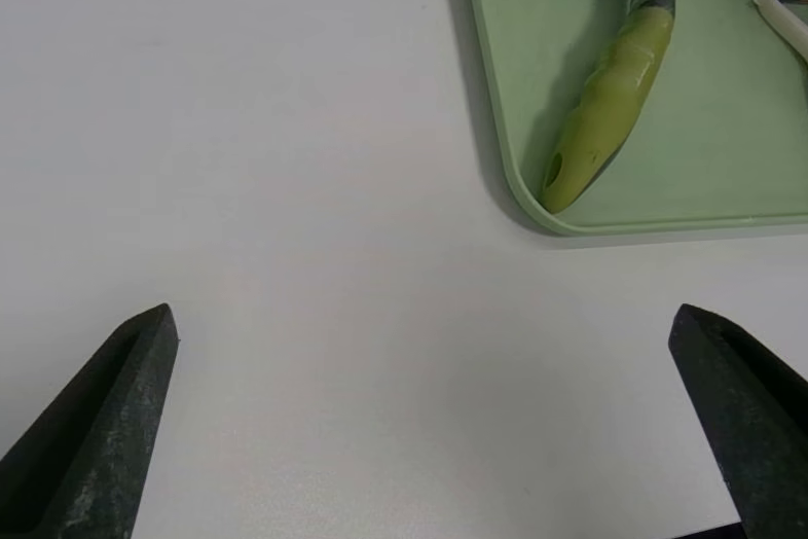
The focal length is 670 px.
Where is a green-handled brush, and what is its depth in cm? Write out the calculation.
Pixel: (600, 122)
Edge pixels: (586, 82), (641, 108)
Size in the image = sqrt((641 - 586)**2 + (108 - 82)**2) = 61 px
Physical size ~ 2.7 cm
Depth = focal length * physical size / size in the image = 670 * 2.7 / 61 = 29.7 cm
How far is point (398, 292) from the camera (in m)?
0.28
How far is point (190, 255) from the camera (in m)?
0.26
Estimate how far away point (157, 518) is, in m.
0.24
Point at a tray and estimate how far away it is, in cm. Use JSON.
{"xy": [724, 158], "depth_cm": 34.9}
